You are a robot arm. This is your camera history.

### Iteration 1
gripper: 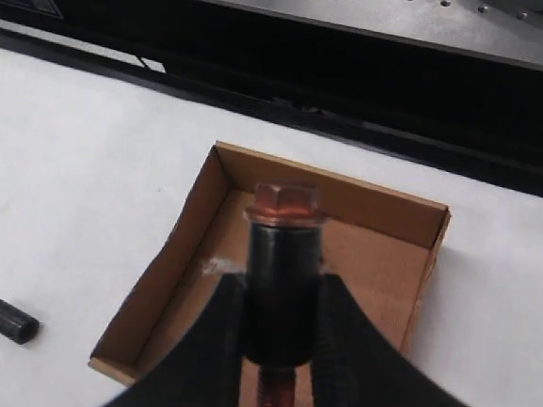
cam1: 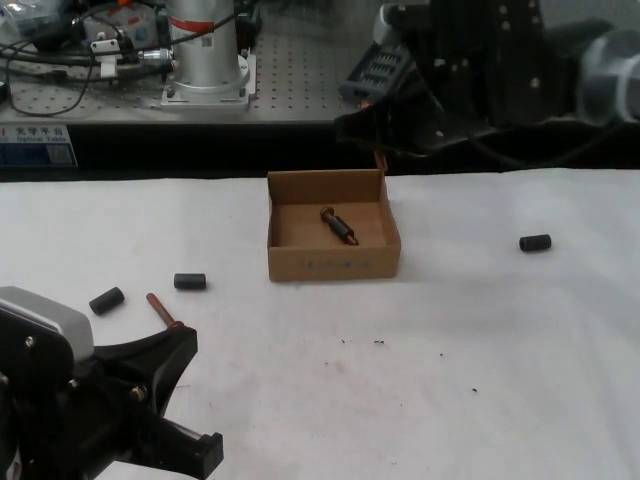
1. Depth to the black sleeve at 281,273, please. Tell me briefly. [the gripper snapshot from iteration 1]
Roughly 10.6 cm.

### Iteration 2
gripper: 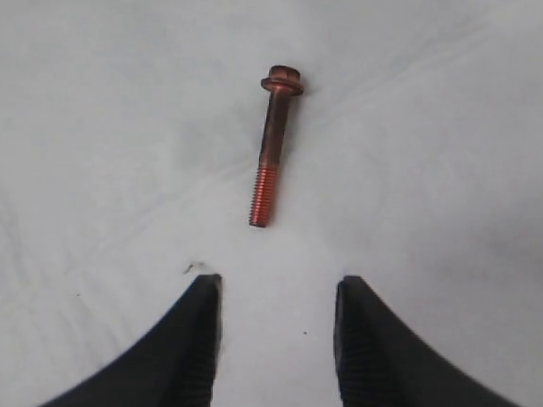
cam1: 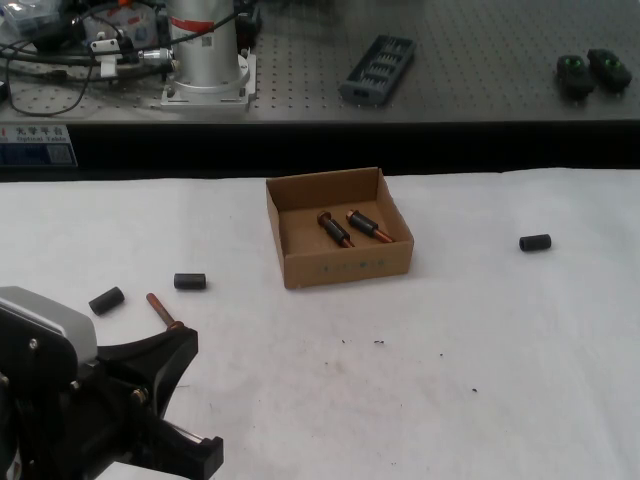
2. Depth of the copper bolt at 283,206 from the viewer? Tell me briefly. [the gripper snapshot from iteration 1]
I'd estimate 10.4 cm.
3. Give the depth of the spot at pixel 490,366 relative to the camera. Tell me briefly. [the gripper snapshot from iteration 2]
About 20.5 cm from the camera.
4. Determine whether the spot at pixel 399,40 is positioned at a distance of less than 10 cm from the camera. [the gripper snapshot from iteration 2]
Nope
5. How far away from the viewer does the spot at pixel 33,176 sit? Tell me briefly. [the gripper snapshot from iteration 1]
It's 35.2 cm away.
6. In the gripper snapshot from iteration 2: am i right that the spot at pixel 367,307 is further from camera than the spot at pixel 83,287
Nope
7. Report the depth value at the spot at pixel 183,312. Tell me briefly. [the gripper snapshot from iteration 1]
Approximately 28.8 cm.
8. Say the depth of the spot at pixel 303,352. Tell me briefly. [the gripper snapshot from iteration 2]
About 21.3 cm.
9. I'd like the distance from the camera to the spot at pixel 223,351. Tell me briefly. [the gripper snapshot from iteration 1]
Somewhere near 8.0 cm.
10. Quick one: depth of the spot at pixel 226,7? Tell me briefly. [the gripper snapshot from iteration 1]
Around 34.0 cm.
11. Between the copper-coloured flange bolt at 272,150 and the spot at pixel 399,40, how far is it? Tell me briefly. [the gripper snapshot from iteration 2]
Approximately 8.6 cm.
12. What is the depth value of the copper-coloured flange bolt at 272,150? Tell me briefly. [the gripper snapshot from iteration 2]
Its depth is about 22.3 cm.
